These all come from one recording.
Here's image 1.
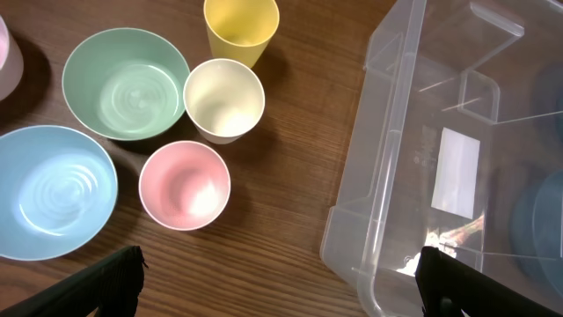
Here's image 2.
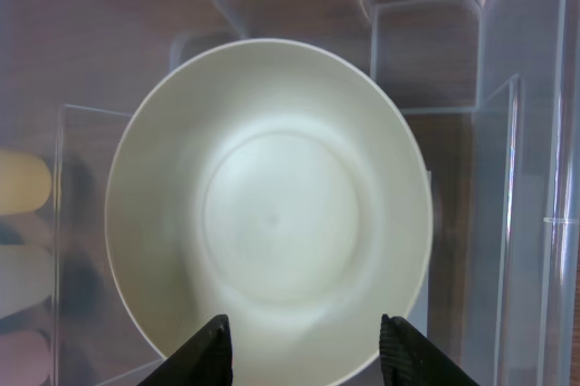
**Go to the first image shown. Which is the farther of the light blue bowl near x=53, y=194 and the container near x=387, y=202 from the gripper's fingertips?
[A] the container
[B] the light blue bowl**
B

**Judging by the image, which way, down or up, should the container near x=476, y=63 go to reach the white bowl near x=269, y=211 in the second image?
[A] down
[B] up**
A

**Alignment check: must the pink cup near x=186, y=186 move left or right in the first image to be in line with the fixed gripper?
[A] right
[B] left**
A

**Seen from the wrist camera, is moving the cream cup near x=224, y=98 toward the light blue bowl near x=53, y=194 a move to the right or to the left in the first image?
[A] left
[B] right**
A

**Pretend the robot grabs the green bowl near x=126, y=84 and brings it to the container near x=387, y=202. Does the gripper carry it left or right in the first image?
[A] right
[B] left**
A

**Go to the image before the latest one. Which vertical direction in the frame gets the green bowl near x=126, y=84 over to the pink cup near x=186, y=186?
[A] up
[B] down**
B

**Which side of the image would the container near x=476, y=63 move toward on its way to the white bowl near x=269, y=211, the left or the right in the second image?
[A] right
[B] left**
B

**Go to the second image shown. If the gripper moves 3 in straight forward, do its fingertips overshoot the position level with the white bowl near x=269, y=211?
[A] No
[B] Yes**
A

